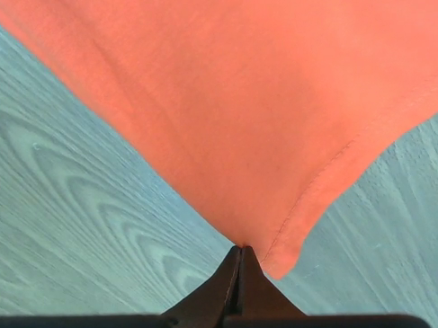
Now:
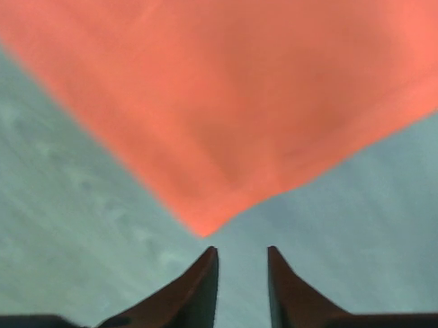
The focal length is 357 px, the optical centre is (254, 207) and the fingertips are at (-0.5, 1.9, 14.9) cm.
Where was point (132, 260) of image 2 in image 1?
[148, 281]
